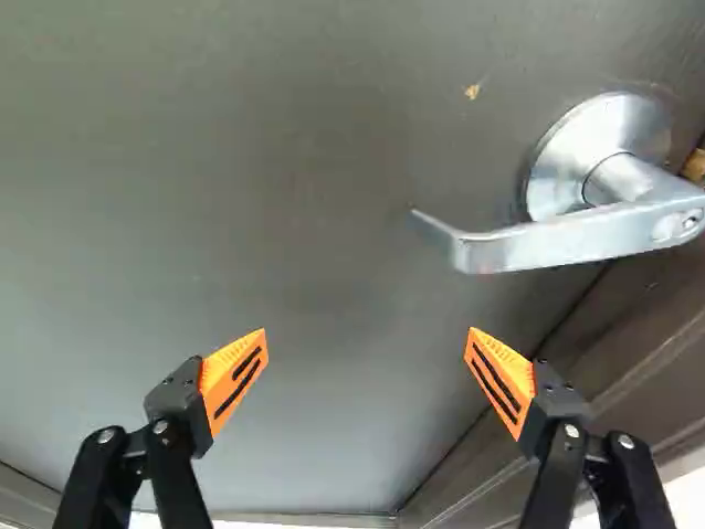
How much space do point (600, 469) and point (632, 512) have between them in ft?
0.086

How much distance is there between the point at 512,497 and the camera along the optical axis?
0.291 m

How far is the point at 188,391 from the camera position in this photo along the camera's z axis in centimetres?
11.6

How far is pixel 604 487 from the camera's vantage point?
0.302 feet

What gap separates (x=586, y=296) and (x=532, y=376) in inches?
6.90

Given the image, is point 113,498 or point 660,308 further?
point 660,308

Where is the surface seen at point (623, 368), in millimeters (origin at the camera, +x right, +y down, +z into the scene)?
(202, 77, 182)

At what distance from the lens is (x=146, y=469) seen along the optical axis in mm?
99

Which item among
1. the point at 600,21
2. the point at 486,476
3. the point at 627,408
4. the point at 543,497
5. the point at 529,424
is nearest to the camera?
the point at 543,497

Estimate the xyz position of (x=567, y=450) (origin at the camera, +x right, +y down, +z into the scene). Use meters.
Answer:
(0.081, 0.070, 0.091)

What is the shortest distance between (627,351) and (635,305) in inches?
1.39

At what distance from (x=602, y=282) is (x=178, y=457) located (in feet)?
1.032

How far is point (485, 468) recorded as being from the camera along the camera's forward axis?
0.346 meters

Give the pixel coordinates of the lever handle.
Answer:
(586, 228)

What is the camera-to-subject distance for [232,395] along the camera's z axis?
14.6 cm

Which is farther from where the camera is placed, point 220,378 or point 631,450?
point 220,378

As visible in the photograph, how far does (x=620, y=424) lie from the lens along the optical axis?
184mm

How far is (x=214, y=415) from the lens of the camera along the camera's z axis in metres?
0.128
